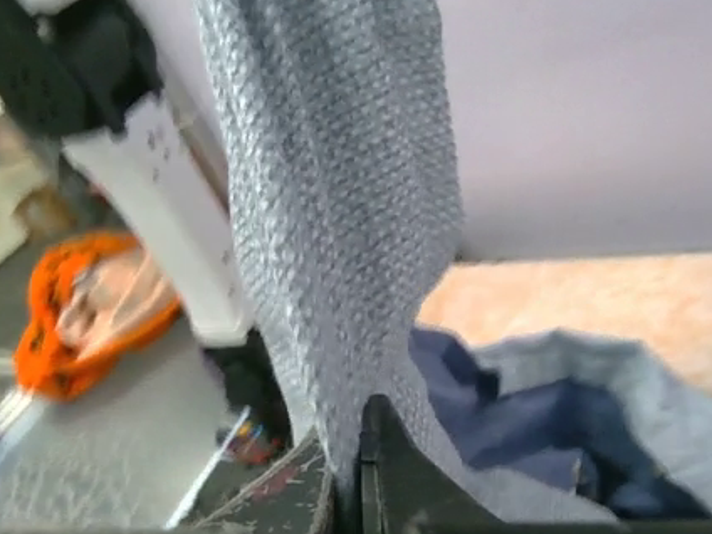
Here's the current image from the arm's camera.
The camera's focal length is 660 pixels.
Could you estimate how much farther the surface at <465, 140> is from the camera than the surface at <607, 296>?

0.133 meters.

Roughly how much farther back than the surface at <417, 118> is the surface at <630, 289>?

0.446 meters.

Report the depth difference of the surface at <469, 94> with respect to the surface at <219, 69>.

0.574 meters.

Can you measure the surface at <465, 140> to the surface at <219, 69>?

0.637 meters.

If I drew a straight line from the surface at <607, 296> to the surface at <303, 450>, how long would it be?

0.545 meters.

